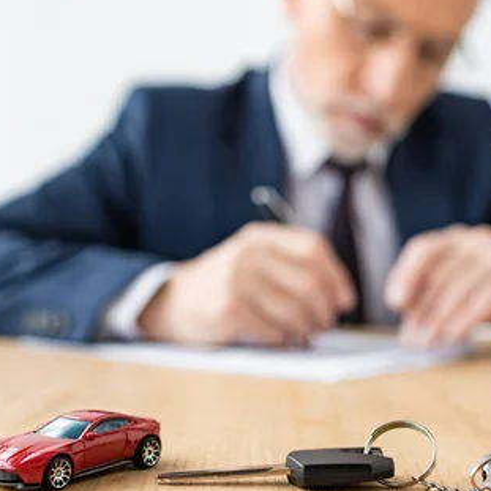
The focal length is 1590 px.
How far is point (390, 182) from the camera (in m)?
1.257
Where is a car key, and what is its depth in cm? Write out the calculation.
Position in the image: (305, 468)
Edge pixels: (157, 477), (393, 464)
Size in the image = √((393 − 157)² + (477 − 464)²) = 236 px
Physical size ≈ 8.6 cm
Distance from the camera = focal length × physical size ÷ size in the image = 1590 × 8.6 ÷ 236 = 57.9 cm
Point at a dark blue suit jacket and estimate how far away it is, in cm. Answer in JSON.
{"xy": [206, 204], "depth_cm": 121.5}
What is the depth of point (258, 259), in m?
0.969
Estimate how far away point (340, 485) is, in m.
0.581
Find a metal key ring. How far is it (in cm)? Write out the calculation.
Position in the image: (411, 427)
Edge pixels: (386, 423), (423, 479)
Size in the image = √((423 − 386)² + (479 − 423)²) = 67 px
Physical size ≈ 2.6 cm
Distance from the camera = focal length × physical size ÷ size in the image = 1590 × 2.6 ÷ 67 = 61.7 cm
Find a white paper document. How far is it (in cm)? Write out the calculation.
Position in the image: (278, 362)
Edge pixels: (26, 343), (461, 356)
Size in the image = √((461 − 26)² + (356 − 343)²) = 435 px
Physical size ≈ 25.3 cm
Distance from the camera = focal length × physical size ÷ size in the image = 1590 × 25.3 ÷ 435 = 92.5 cm
